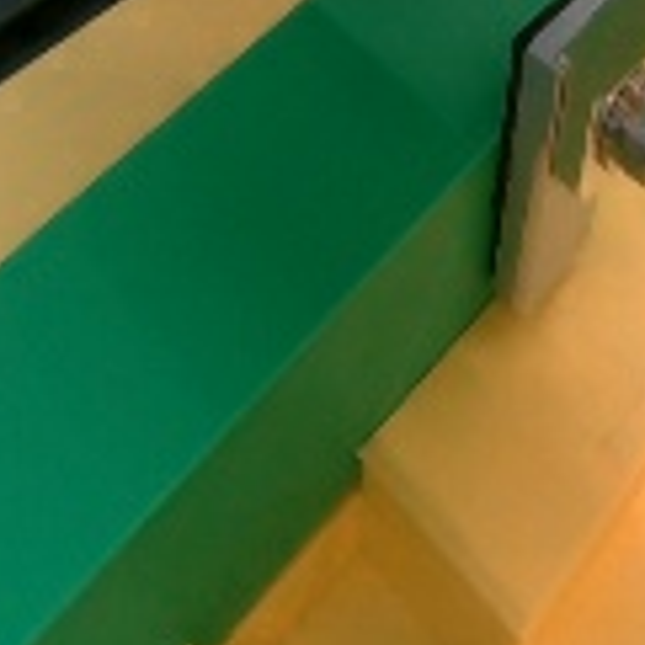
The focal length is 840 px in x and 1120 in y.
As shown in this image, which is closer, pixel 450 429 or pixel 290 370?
pixel 290 370

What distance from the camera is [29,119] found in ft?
0.55

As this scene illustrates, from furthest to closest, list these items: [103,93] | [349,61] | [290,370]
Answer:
[103,93] > [349,61] > [290,370]

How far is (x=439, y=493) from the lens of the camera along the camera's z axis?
12.6 centimetres

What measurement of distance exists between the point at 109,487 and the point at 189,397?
0.01m

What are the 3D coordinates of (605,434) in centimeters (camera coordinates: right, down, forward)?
(4.5, 1.3, 12.9)

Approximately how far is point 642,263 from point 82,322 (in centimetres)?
9.5

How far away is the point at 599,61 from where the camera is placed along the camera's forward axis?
0.344 ft

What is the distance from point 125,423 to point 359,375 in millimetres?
34

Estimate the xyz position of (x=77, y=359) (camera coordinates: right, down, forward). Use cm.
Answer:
(-2.9, 0.3, 10.3)

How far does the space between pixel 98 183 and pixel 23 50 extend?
166mm

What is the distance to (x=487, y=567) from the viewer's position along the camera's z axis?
12.0 centimetres

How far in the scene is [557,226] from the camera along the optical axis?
0.409 feet

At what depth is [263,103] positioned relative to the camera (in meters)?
0.12

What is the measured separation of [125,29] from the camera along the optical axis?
0.593 ft

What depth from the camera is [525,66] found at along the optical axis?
0.11 metres

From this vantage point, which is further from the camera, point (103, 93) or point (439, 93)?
point (103, 93)

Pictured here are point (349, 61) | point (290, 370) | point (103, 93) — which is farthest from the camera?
point (103, 93)

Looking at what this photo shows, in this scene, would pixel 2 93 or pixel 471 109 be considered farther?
pixel 2 93

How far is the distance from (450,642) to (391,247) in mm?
55

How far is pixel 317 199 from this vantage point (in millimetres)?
113

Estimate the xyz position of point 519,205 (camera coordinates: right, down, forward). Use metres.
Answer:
(0.029, -0.013, 0.119)
